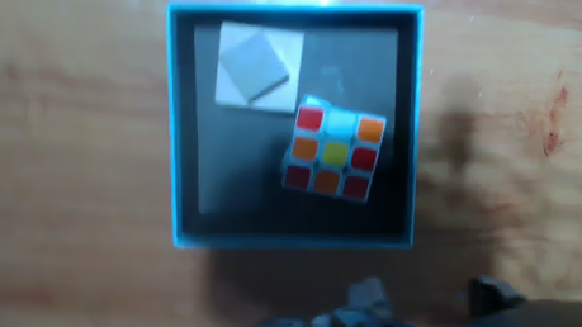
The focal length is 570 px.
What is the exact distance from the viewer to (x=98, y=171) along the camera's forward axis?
423 millimetres

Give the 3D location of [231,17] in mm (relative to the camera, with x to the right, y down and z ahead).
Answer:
(-36, -90, 357)

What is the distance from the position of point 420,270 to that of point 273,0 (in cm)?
22.6

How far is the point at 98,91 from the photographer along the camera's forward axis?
0.411 meters

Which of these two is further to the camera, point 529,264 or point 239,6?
point 529,264

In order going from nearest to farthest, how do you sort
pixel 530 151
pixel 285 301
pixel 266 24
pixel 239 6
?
1. pixel 239 6
2. pixel 266 24
3. pixel 530 151
4. pixel 285 301

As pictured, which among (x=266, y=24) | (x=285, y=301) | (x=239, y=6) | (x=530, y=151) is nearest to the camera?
(x=239, y=6)

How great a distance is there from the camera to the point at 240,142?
1.349 feet

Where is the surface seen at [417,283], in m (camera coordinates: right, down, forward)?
(0.097, 0.092, 0.436)

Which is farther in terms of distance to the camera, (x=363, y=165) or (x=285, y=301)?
(x=285, y=301)

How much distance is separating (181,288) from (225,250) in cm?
4.5

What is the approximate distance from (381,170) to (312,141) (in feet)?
0.280

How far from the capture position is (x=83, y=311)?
44.5 centimetres

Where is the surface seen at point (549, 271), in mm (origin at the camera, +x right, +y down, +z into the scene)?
(199, 84, 432)

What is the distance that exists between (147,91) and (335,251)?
0.179m

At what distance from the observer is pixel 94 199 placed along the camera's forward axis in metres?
0.427

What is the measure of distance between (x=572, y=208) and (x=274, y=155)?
0.228 metres

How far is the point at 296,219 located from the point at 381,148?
8.1 centimetres

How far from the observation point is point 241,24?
34.9cm

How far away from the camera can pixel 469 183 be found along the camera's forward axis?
0.419 metres

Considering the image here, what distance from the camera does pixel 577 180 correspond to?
417mm

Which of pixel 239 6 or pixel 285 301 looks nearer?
pixel 239 6

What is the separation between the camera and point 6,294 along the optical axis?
443mm
